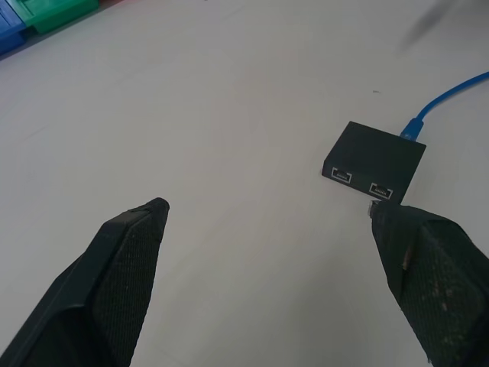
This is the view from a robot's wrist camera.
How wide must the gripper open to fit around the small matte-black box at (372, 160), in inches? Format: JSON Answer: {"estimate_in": 2.1}
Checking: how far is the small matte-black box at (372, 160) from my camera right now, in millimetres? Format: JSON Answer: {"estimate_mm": 194}
